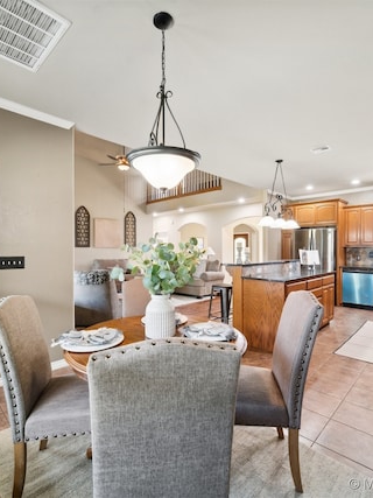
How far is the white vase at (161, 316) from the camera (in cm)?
163.0
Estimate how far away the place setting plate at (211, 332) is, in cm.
162.7
